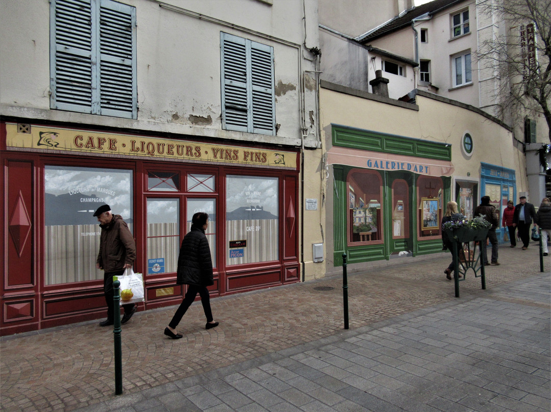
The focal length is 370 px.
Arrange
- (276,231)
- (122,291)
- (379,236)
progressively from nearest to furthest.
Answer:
(122,291), (276,231), (379,236)

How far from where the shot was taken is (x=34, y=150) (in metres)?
5.53

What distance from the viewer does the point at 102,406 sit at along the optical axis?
10.7 feet

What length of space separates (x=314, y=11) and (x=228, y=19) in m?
2.63

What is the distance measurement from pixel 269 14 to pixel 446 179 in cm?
853

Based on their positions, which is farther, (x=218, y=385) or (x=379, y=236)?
(x=379, y=236)

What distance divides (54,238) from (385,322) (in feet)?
17.1

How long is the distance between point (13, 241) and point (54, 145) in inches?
60.2

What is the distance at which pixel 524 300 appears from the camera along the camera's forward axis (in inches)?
265

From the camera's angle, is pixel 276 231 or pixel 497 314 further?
pixel 276 231

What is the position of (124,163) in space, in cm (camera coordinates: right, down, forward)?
(-259, -73, 633)

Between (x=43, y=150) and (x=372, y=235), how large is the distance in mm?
8225

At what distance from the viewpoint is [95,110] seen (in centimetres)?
611

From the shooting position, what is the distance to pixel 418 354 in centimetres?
438

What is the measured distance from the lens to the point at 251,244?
7949mm

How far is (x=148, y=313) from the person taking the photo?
20.6 ft

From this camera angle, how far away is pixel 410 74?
19.1m

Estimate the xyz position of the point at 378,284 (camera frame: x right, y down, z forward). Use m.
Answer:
(2.33, 1.77, 8.38)

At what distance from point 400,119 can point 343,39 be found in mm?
5560

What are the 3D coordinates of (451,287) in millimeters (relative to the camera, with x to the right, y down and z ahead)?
(3747, 1741, 7871)

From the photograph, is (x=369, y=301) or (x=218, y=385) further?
(x=369, y=301)

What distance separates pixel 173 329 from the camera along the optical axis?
4945 mm

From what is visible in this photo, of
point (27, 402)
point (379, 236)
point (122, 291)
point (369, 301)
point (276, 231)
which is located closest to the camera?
point (27, 402)
